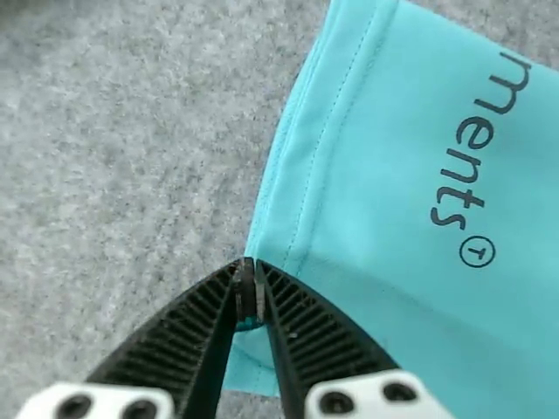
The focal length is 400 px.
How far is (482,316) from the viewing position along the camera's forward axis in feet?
0.454

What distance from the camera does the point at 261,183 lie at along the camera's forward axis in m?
0.148

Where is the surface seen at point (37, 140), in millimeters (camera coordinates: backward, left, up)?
(-150, 87, 24)

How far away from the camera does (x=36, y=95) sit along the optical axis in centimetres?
15.1

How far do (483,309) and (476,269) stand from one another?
14 mm

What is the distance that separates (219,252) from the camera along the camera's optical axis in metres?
0.147

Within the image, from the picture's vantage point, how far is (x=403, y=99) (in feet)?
0.461

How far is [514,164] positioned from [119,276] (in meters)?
0.148

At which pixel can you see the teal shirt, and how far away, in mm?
[411,175], 140 mm

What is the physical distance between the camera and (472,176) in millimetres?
140

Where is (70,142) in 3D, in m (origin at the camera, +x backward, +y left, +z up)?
(-0.150, 0.075, 0.023)

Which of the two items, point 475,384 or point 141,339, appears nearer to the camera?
point 141,339

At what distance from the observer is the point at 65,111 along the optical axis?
151 mm

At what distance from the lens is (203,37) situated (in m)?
0.153

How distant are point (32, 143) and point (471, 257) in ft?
0.540

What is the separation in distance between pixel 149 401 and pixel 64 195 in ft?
0.338
